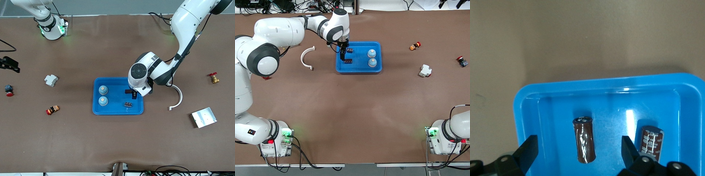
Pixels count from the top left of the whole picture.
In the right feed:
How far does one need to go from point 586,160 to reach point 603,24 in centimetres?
19.8

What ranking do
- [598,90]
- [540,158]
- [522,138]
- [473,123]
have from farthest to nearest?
[473,123] → [540,158] → [522,138] → [598,90]

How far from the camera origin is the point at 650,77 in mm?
175

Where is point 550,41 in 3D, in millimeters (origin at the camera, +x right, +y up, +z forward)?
(-59, 75, 218)

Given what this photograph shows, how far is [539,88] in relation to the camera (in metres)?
0.196

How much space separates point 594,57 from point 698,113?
0.504 feet

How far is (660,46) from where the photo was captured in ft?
0.649

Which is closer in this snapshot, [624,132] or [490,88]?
[624,132]

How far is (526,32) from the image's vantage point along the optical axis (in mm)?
221

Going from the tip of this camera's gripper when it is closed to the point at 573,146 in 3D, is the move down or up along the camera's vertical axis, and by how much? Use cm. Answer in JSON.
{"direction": "down", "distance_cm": 3.1}

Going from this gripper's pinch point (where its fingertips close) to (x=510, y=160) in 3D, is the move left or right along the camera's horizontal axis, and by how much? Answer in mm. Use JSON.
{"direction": "left", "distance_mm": 47}

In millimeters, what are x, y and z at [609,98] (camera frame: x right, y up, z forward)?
(31, -13, 215)

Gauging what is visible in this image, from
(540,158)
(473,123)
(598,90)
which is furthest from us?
(473,123)

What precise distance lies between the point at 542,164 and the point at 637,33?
25.6 centimetres

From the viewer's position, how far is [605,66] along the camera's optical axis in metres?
0.212

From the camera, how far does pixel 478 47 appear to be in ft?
0.771

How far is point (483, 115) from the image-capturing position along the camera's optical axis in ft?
0.824

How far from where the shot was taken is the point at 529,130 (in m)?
0.217

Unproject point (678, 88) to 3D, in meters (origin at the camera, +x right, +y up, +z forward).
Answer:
(0.121, 0.001, 0.191)

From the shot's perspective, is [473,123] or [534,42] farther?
[473,123]

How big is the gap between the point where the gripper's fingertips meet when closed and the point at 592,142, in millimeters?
49

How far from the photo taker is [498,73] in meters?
0.237

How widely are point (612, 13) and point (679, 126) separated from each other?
0.191 metres

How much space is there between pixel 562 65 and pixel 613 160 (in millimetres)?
172

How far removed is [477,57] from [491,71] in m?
0.035

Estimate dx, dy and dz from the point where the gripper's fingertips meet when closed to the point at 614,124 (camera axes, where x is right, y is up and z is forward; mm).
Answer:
(51, 9, 55)
